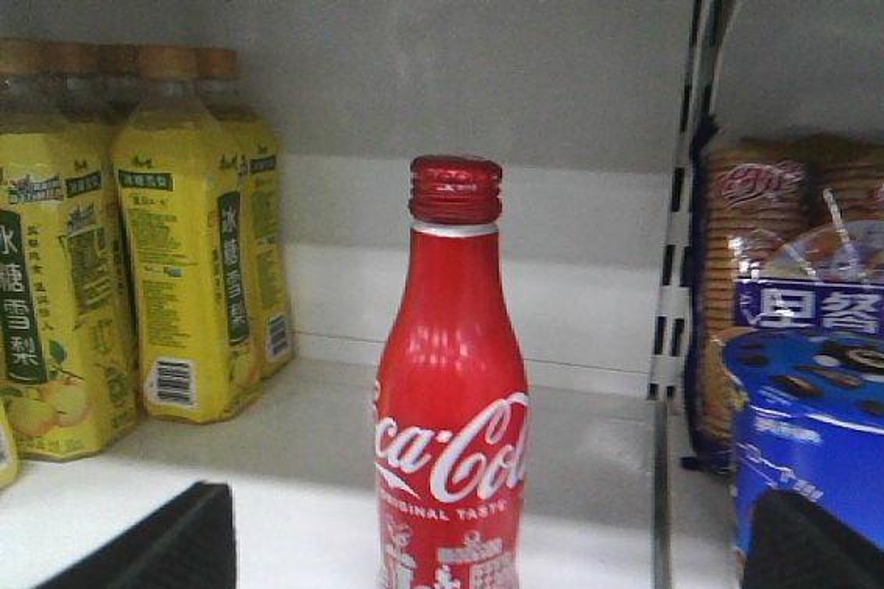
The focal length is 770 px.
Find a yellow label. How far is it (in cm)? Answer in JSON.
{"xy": [178, 172], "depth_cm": 41.4}
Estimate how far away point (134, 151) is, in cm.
41.4
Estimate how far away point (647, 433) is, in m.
0.48
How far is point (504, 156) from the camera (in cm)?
49.1
